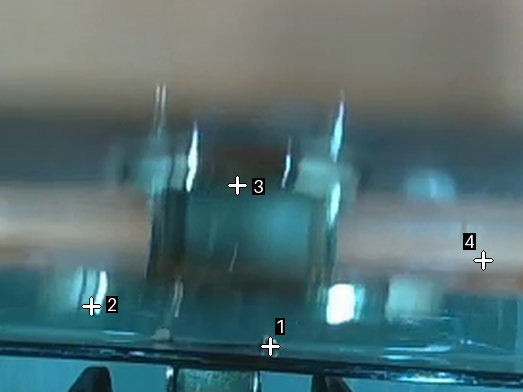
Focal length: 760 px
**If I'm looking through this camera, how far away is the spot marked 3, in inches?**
3.9in.

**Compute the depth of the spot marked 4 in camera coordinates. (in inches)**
4.5in.

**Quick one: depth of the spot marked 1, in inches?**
4.7in.

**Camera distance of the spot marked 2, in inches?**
4.9in.

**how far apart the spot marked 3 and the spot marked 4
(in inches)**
1.6in.

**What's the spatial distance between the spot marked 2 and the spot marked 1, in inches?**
1.2in.

